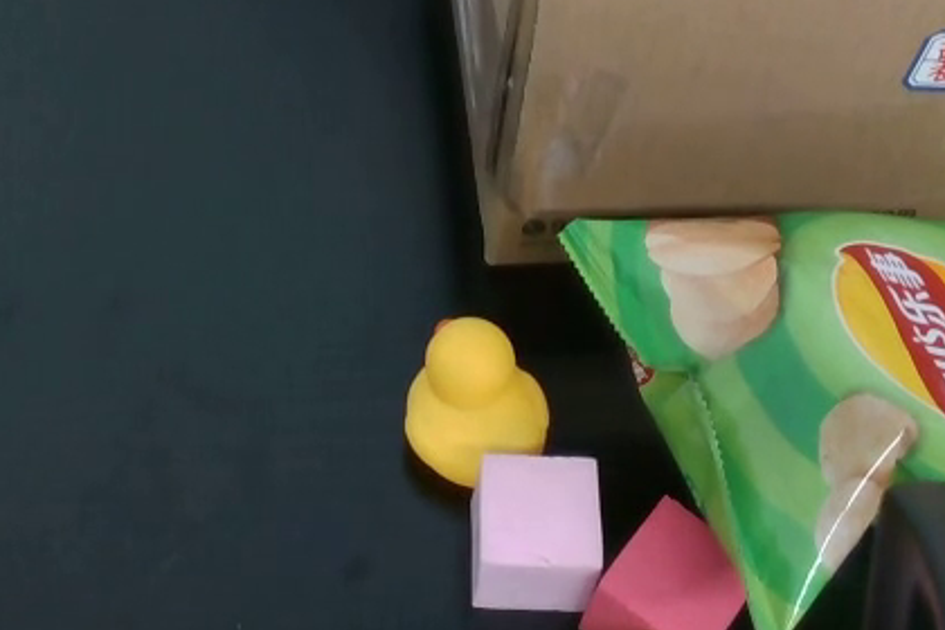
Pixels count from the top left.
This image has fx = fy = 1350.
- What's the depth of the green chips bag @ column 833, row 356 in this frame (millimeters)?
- 384 mm
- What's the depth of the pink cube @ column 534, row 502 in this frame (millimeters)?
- 411 mm
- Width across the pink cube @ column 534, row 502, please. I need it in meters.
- 0.038 m
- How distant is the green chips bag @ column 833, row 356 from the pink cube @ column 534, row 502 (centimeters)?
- 9.9 cm
